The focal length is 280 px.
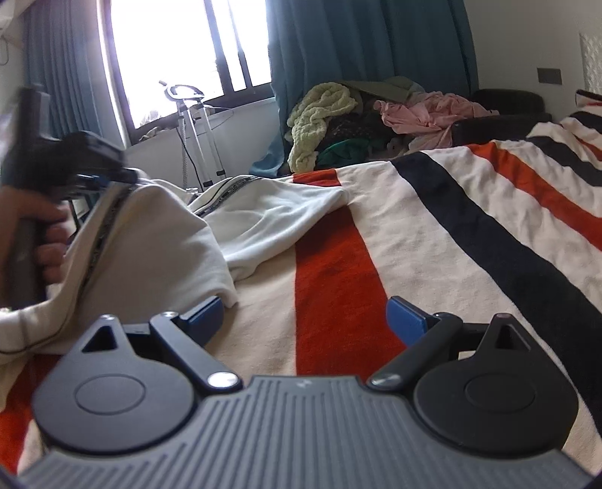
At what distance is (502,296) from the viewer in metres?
0.216

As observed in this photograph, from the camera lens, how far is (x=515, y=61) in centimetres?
110.0

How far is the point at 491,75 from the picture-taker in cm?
137.0

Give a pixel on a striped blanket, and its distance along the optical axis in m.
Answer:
[432, 240], 0.331 m

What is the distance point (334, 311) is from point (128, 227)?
0.865ft

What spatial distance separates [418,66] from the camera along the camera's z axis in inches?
58.04

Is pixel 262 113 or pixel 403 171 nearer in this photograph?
pixel 403 171

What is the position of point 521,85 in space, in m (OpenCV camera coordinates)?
(1.319, -0.890, 1.148)

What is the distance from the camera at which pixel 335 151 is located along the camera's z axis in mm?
1171

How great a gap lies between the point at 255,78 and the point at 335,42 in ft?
1.793

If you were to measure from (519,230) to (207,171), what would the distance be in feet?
5.120

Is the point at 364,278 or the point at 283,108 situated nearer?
the point at 364,278

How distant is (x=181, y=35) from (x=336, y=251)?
6.222 ft

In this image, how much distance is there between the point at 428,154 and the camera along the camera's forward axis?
55.5 centimetres

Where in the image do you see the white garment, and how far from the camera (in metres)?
(158,240), 0.306 metres

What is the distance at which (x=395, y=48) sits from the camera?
1.412 metres

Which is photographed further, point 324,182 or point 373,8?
point 373,8

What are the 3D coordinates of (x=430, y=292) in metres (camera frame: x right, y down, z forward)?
(0.122, 0.060, 0.252)

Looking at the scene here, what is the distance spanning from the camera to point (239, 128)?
1.560 metres
